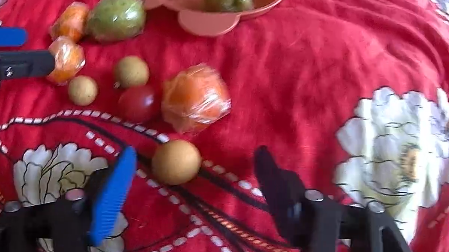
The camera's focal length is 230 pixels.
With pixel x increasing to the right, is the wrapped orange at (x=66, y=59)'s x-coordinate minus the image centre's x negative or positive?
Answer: negative
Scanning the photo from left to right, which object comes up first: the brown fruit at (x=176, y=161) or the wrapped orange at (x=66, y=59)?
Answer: the wrapped orange
